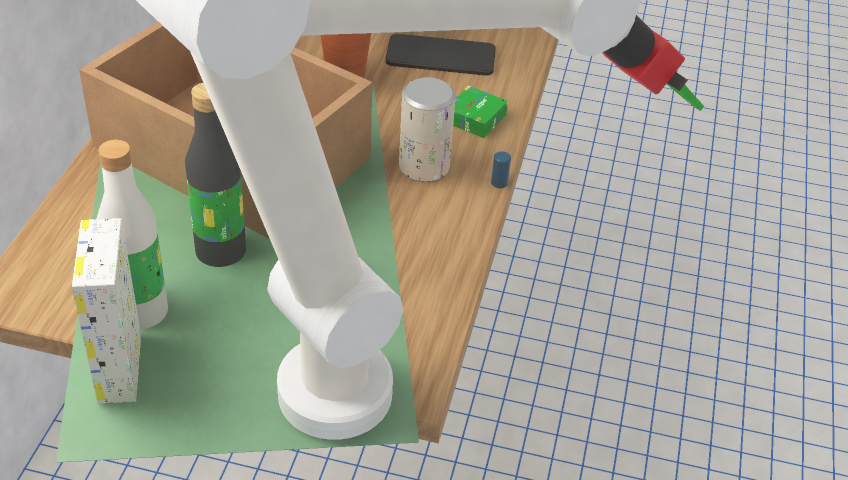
| the bottle at pixel (214, 188) to the box at pixel (478, 111) dist | 0.4 m |
| the point at (823, 252) to the cylinder at pixel (501, 169) dist | 1.4 m |
| the point at (658, 357) to the point at (327, 212) dist | 1.5 m |
| the point at (371, 335) to the point at (133, 109) dist | 0.5 m |
